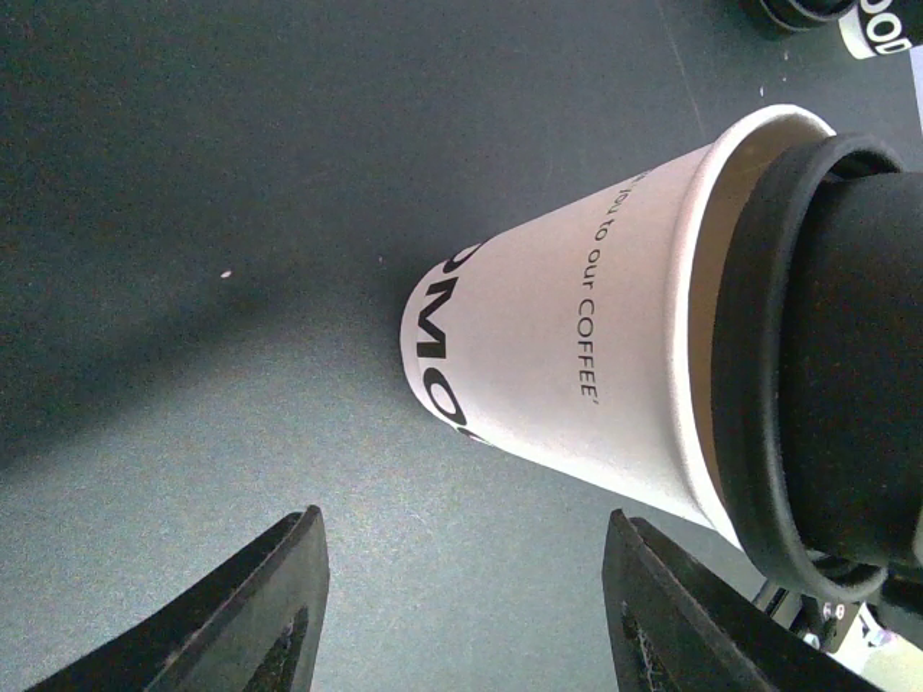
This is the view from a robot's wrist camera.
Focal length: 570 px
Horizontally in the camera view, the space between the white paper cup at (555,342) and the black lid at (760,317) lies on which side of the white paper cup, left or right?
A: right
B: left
A
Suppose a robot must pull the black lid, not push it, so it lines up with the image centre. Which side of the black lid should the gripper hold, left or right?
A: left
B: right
A
